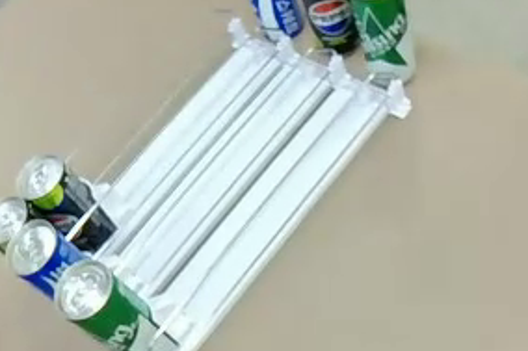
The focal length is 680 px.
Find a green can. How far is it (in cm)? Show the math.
Location: (92, 299)
Opposite edges: (92, 336), (132, 291)
Apparent span = sqrt((132 - 92)^2 + (336 - 291)^2) = 60 px
Physical span ≈ 4.7 cm
Depth = focal length * physical span / apparent span = 680 * 4.7 / 60 = 53.3 cm
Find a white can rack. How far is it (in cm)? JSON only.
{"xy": [211, 197], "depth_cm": 68.7}
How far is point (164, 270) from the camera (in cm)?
66.0
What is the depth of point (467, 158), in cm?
62.6
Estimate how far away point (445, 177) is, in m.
0.625
